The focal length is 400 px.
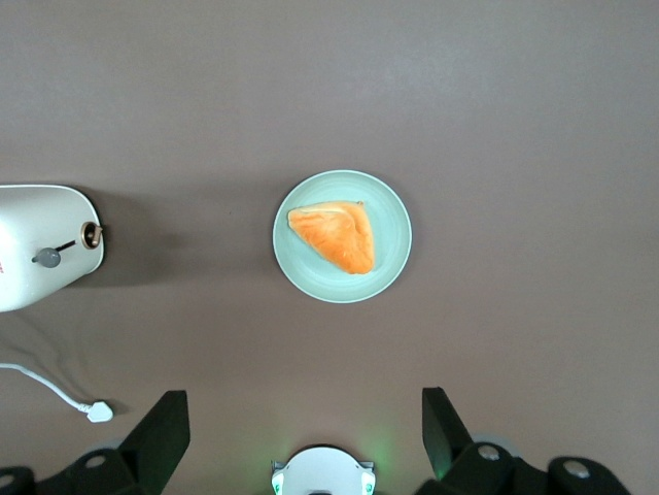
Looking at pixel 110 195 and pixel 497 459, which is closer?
pixel 497 459

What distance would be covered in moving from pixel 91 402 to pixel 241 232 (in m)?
0.422

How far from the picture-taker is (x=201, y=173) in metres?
0.572

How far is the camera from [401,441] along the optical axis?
711mm

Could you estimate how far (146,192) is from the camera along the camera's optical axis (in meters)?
0.581

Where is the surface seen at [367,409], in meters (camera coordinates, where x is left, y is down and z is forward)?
(-0.058, 0.282, 0.691)

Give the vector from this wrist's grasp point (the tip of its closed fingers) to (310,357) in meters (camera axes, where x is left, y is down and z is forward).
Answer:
(0.030, 0.128, 0.506)

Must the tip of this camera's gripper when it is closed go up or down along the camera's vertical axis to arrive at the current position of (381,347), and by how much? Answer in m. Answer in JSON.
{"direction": "down", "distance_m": 0.109}

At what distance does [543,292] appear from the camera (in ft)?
2.047

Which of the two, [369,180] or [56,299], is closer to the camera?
[369,180]

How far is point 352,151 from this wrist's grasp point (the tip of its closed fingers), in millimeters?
451

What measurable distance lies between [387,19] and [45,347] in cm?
73.5

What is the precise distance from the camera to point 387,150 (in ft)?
1.841

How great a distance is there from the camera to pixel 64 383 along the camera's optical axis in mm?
679

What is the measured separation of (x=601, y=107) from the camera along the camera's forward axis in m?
0.543

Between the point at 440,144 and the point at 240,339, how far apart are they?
434mm

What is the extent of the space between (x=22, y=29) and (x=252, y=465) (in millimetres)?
766

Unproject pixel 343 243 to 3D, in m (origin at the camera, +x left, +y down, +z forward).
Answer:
(-0.013, -0.006, 0.561)

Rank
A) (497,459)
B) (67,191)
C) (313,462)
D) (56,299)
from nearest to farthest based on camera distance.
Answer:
(497,459) < (67,191) < (56,299) < (313,462)

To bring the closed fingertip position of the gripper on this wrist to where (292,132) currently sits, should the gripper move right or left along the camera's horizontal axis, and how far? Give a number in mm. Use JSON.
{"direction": "left", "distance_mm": 48}

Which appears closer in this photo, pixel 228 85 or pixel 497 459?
pixel 497 459

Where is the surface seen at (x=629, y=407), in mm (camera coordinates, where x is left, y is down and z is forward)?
(-516, 279, 687)

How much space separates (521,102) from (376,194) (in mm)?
234

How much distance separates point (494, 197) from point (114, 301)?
0.611 m

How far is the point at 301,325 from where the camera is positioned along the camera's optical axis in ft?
2.110

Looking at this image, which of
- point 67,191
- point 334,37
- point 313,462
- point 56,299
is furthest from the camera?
point 313,462

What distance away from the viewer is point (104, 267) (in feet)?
2.021
